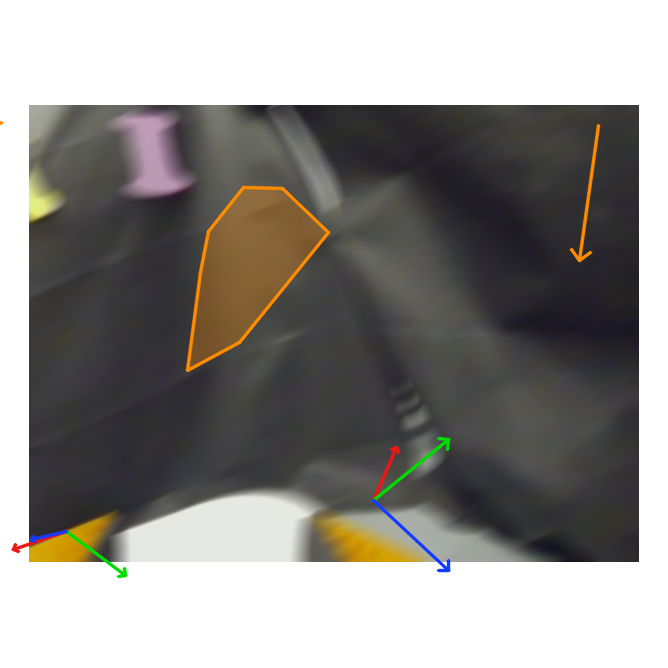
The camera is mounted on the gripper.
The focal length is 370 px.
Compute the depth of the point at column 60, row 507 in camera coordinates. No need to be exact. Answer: 30 inches.
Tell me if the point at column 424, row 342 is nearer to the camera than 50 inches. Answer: Yes.
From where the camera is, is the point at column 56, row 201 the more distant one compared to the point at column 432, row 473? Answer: No.
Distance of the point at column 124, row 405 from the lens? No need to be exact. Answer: 34 inches.
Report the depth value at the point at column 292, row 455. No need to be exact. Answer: 42 inches.
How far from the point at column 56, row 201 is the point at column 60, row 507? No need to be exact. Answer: 40 inches.
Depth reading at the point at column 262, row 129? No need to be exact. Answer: 34 inches.
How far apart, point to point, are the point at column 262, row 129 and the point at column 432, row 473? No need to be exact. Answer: 46 inches.
